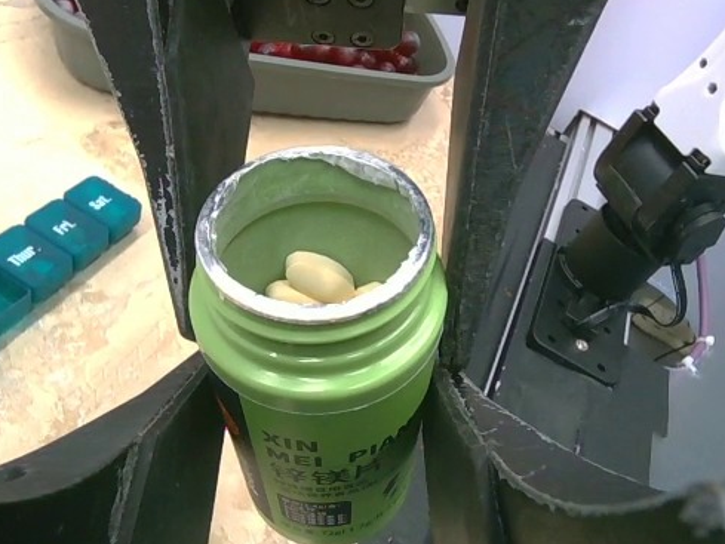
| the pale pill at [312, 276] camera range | 4.8 in |
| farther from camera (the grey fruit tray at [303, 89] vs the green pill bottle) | the grey fruit tray |
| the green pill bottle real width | 1.6 in |
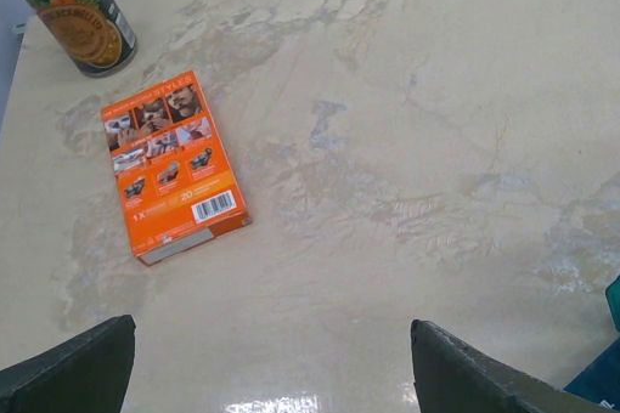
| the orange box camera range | 15.6 in |
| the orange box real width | 3.8 in |
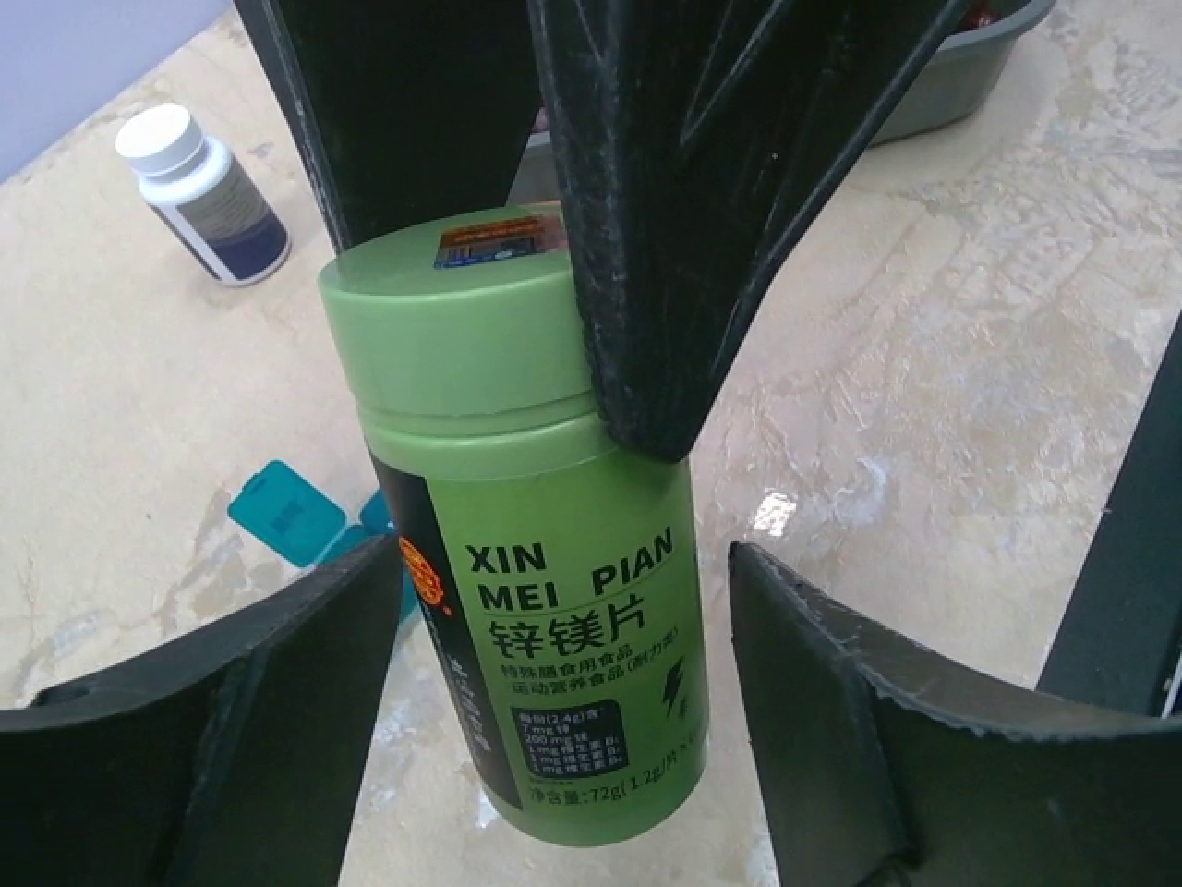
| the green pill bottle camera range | 3.8 in |
